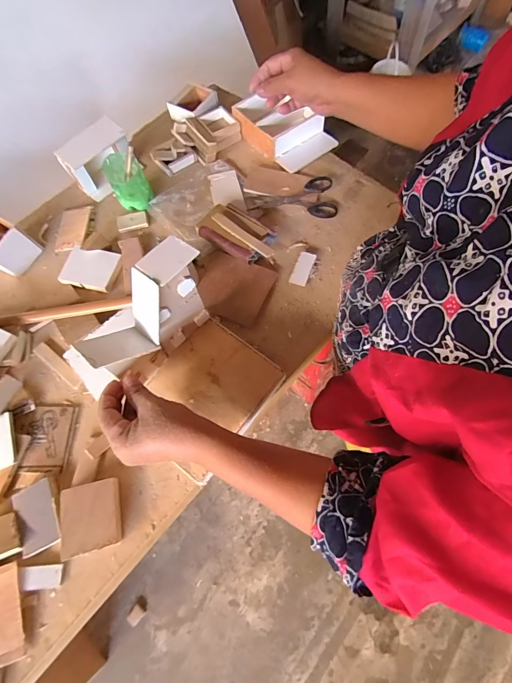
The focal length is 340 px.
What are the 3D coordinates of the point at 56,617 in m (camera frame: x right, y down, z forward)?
(-0.219, 0.304, 0.395)

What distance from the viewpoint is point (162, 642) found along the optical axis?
3.507 ft

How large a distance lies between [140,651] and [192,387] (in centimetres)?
110.6

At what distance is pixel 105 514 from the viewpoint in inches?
16.19

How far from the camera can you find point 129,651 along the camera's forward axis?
41.97 inches

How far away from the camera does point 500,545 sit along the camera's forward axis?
0.17 metres

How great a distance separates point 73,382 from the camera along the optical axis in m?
0.50

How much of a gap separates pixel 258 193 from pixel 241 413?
1.268 feet

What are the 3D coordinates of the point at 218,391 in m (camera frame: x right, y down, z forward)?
(-0.048, 0.066, 0.451)

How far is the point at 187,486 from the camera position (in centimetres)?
43.4

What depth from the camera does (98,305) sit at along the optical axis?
523 mm

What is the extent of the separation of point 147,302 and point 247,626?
1154 mm

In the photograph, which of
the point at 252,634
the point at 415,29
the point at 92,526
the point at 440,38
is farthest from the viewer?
the point at 440,38

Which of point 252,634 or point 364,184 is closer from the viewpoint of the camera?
point 364,184

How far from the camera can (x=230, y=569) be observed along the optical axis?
1.11 m

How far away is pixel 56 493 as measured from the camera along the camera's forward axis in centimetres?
43.5

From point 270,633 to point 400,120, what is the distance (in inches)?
52.88

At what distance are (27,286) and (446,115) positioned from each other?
2.145 ft

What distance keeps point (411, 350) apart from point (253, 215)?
41.2 centimetres

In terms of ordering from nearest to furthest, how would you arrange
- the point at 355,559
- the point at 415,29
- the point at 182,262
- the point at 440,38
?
the point at 355,559 < the point at 182,262 < the point at 415,29 < the point at 440,38

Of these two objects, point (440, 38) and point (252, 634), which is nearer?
point (252, 634)

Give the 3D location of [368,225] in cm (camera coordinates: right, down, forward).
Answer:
(19.2, -19.6, 55.7)

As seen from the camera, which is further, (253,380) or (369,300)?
(253,380)
